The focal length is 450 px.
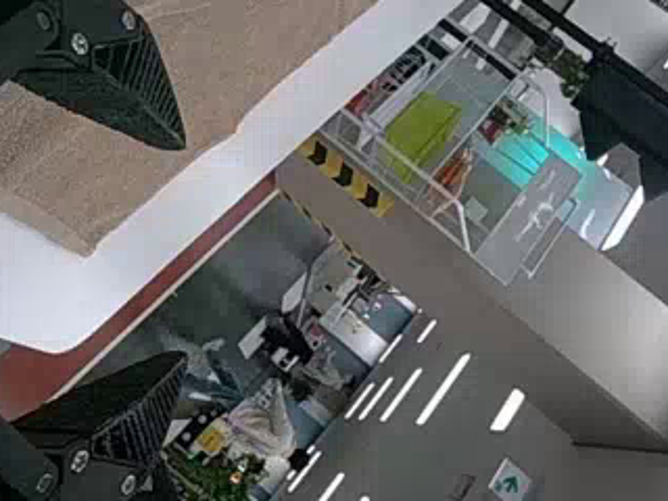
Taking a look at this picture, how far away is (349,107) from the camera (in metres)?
1.93

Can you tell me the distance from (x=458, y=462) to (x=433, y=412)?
74.58 inches

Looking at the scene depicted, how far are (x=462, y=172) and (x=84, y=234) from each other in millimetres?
1549

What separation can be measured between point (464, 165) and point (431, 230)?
2.401ft

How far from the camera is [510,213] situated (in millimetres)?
1987

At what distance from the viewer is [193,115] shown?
0.45 m

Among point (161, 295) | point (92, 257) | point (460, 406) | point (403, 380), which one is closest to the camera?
point (92, 257)

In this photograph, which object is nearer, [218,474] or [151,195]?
[151,195]

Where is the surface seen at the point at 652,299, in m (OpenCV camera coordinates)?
(1.808, 0.279, 2.458)

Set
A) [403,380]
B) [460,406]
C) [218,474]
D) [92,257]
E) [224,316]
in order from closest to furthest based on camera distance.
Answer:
[92,257], [224,316], [460,406], [218,474], [403,380]

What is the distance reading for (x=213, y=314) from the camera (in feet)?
14.33

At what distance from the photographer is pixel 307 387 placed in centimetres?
1414.2

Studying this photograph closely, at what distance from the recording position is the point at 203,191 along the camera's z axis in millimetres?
573

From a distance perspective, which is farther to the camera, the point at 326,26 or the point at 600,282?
the point at 600,282

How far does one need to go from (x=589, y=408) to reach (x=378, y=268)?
1502 millimetres

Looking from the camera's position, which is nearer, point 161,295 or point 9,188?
point 9,188

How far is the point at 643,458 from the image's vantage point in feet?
7.59

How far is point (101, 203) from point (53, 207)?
4.8 cm

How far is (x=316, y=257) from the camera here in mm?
6721

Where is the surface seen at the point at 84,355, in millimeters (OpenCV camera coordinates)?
(-1470, 623, 2748)

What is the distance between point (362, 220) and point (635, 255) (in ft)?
10.52

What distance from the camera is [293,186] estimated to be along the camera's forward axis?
307.4cm

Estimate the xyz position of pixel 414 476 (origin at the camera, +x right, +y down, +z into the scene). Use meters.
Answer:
(0.909, 2.557, 5.055)
